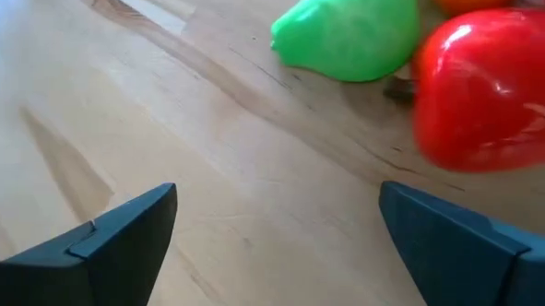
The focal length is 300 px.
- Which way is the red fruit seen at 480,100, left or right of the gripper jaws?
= right
